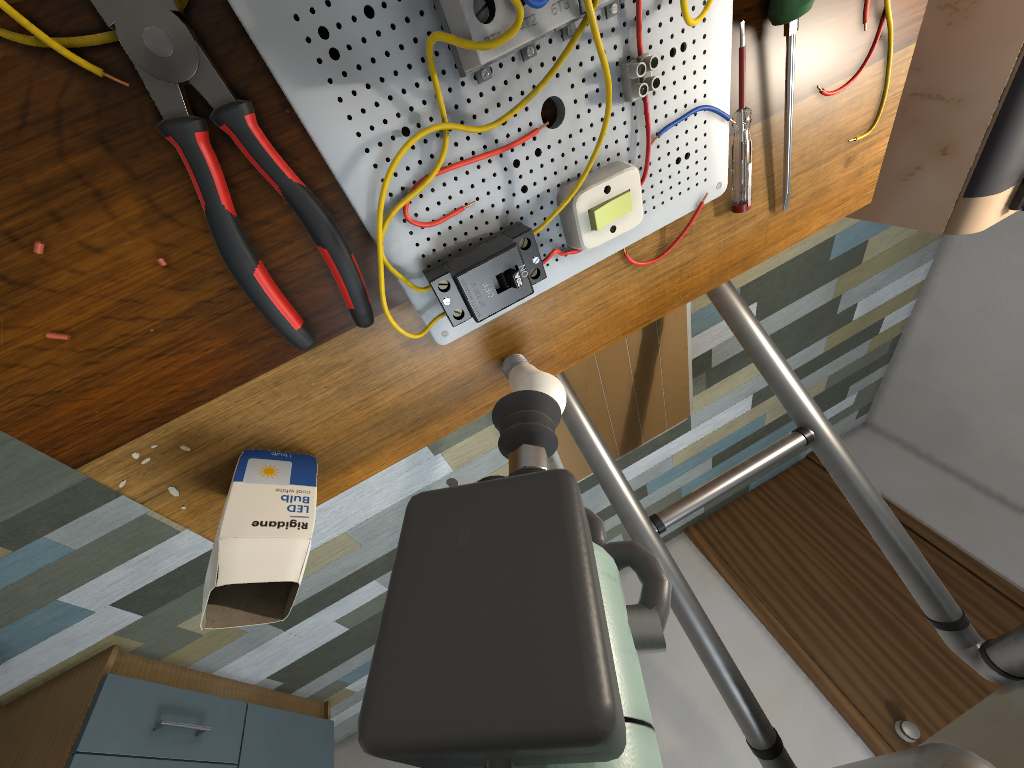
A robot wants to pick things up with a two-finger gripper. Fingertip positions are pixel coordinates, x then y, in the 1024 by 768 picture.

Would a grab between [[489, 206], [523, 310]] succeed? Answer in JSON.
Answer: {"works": true}

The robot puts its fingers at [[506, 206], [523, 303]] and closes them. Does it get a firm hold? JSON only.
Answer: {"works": true}

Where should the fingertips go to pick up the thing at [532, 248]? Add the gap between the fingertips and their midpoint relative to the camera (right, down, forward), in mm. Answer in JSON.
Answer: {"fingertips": [[450, 225], [516, 313]], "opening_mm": 87, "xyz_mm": [-19, -83, 283]}

